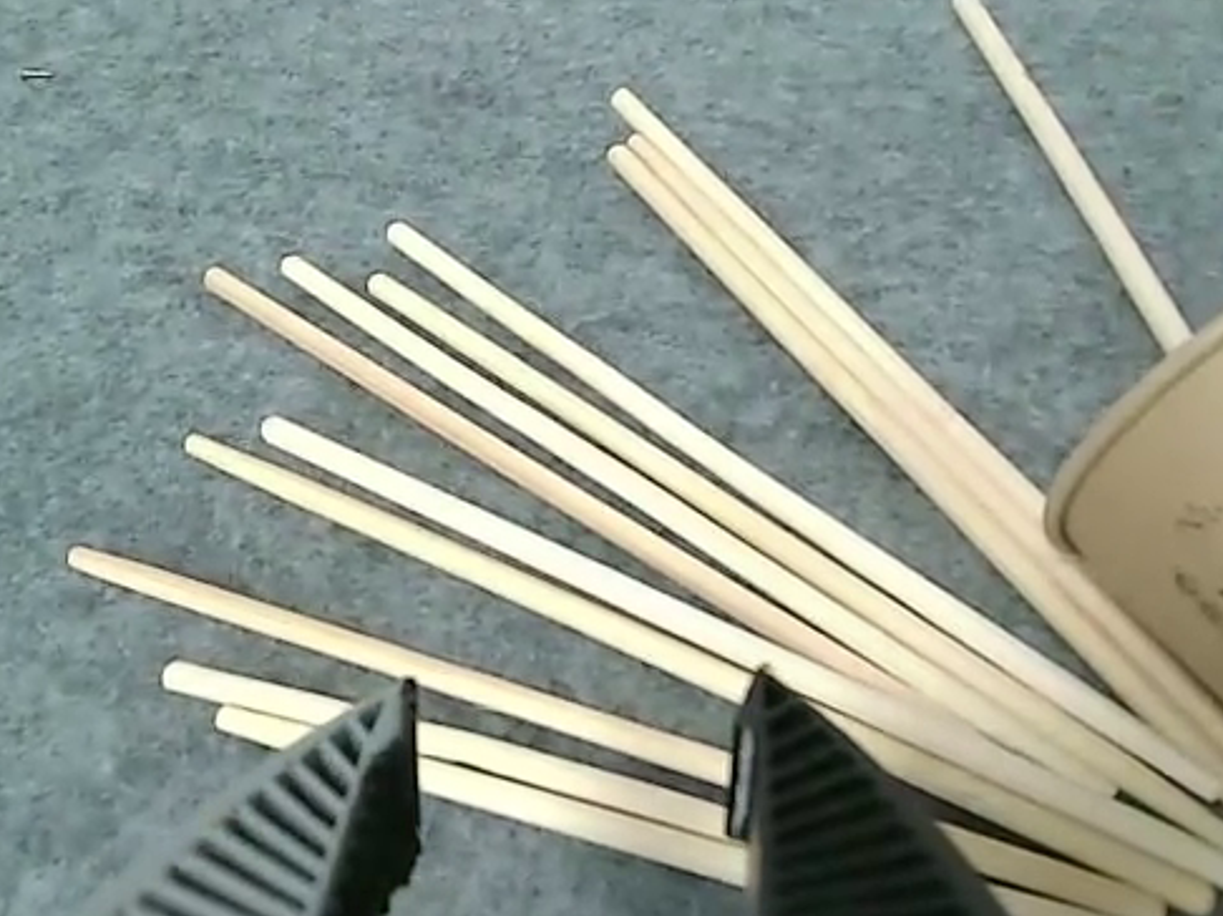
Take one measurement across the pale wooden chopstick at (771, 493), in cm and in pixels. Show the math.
Real size ≈ 19.1 cm
Edge pixels: (387, 233), (1217, 794)
Size in pixels = √((1217 − 387)² + (794 − 233)²) = 1002 px
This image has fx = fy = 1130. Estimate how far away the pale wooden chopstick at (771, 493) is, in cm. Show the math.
Distance = focal length × real size / size in pixels = 1130 × 19.1 / 1002 = 21.5 cm
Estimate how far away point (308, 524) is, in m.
0.219
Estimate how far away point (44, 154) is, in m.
0.291
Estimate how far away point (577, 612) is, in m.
0.199
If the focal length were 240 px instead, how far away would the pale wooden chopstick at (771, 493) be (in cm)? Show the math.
Distance = focal length × real size / size in pixels = 240 × 19.1 / 1002 = 4.6 cm
